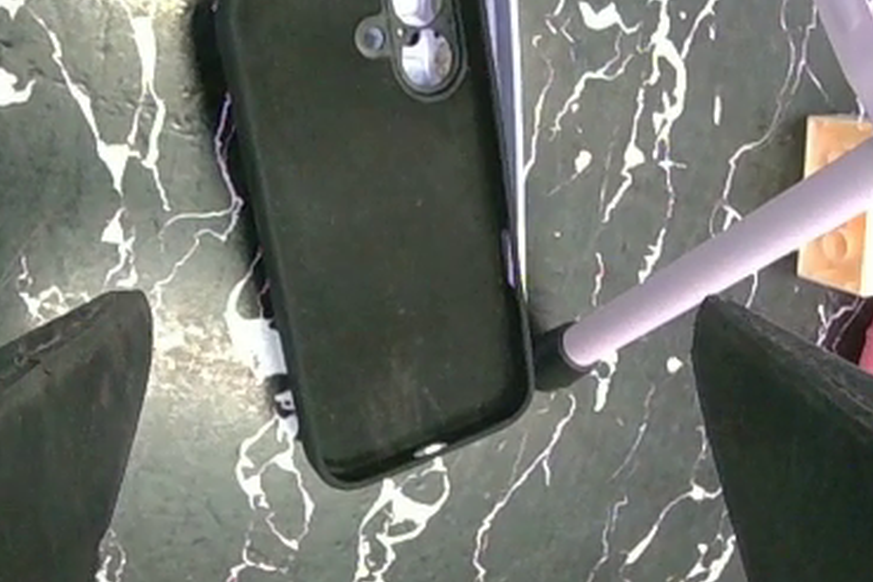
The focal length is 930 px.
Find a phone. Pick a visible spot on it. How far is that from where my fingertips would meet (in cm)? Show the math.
Where the fingertips would meet: at (420, 319), depth ≈ 14.9 cm
Phone: at (358, 57), depth ≈ 25.6 cm
Forward = object depth − fingertip depth = 25.6 − 14.9 = 10.7 cm
Right of the fingertips ≈ -1.8 cm
Down from the fingertips ≈ -5.9 cm
Total distance = √(forward² + right² + down²) = √(10.7² + (-1.8)² + (-5.9)²) = 12.4 cm
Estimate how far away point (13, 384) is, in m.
0.104
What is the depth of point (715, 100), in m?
0.333
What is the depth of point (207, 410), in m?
0.271
